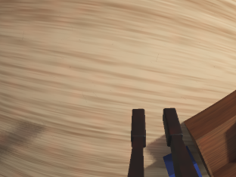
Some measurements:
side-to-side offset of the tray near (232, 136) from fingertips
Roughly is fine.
right by 6 inches

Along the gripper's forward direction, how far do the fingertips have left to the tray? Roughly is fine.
4 inches

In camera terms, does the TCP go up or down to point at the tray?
down

